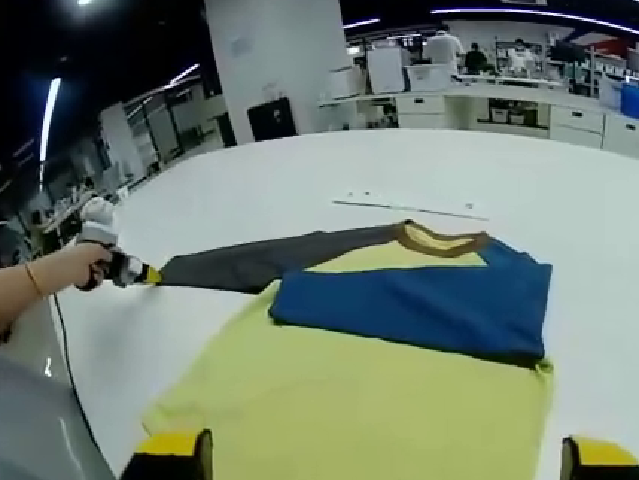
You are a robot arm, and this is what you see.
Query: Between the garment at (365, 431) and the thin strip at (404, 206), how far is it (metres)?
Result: 0.398 metres.
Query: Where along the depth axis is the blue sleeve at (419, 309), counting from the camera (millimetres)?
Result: 308 millimetres.
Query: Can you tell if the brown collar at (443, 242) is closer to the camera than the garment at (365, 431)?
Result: No.
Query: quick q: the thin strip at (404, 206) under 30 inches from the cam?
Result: Yes.
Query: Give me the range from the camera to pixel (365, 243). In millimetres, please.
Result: 449 millimetres.
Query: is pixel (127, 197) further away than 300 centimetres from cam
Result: No.
